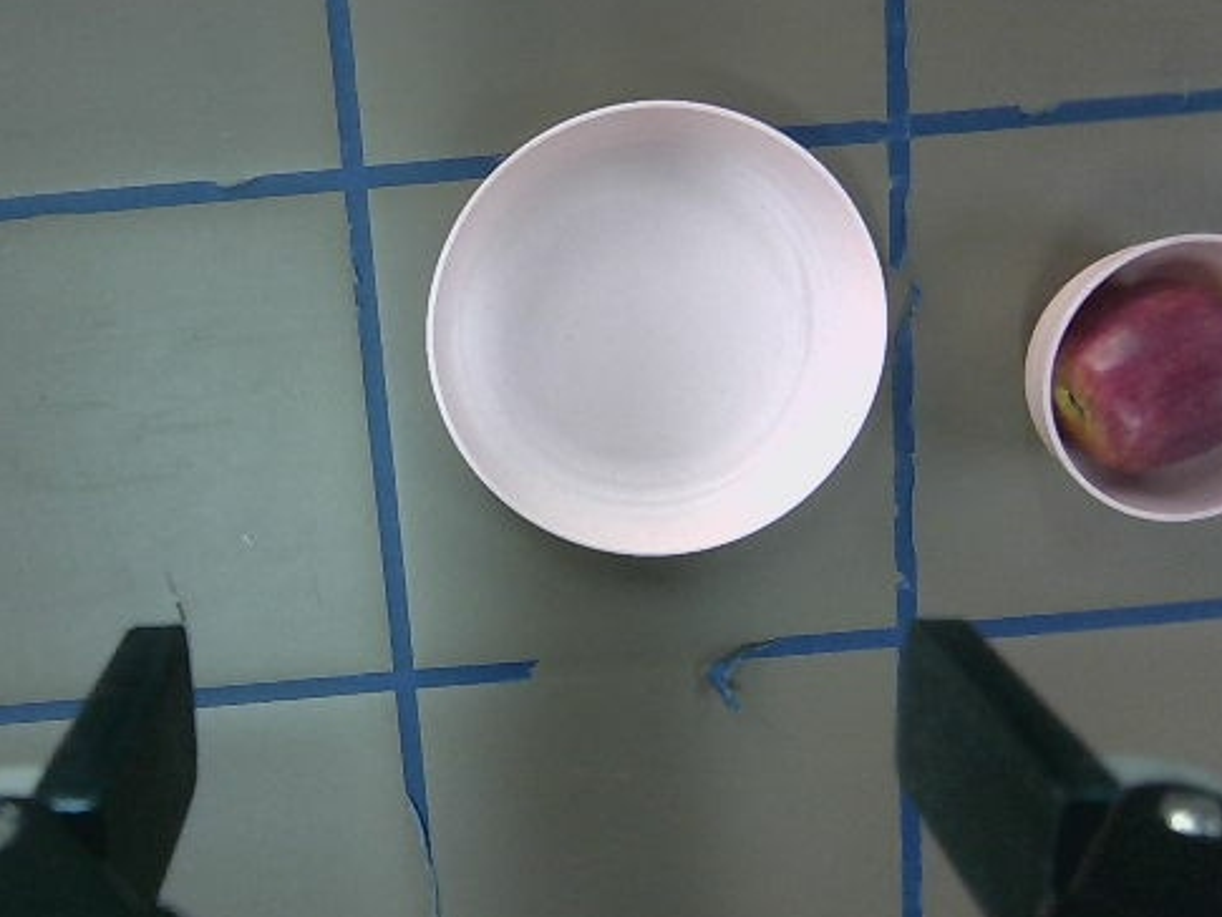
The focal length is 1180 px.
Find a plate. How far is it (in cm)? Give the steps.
Location: (661, 323)
Opposite edges: (427, 328), (885, 328)
Size in pixels = 885 - 427 = 458 px
Actual size: about 19.5 cm
Depth = focal length * actual size / size in pixels = 1180 * 19.5 / 458 = 50.2 cm
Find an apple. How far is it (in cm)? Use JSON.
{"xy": [1150, 381], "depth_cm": 46.9}
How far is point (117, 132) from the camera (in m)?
0.510
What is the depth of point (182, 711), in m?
0.139
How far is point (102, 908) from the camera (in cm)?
8.4
